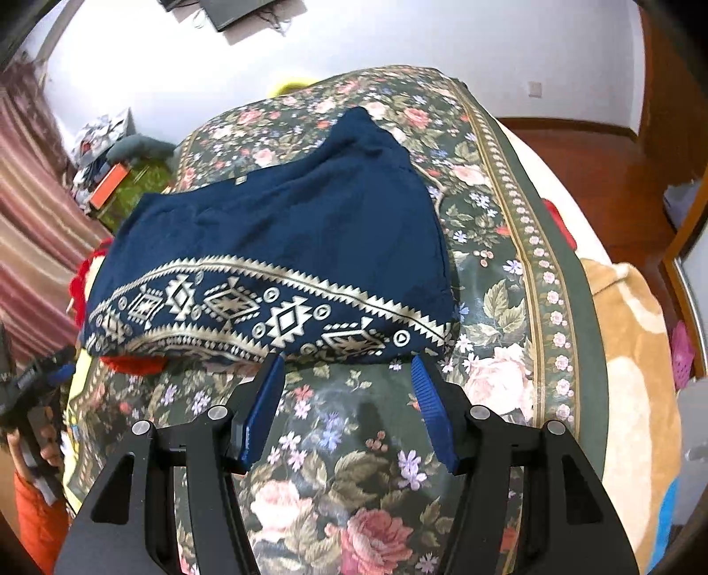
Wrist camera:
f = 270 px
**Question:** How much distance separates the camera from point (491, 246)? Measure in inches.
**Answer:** 8.9 in

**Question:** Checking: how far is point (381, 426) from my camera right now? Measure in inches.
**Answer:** 6.9 in

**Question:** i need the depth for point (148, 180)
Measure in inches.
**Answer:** 48.9 in

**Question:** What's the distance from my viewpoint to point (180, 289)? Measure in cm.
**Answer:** 20.7 cm

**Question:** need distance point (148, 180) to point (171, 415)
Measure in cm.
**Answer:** 166.0 cm

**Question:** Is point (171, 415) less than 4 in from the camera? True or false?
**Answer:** false

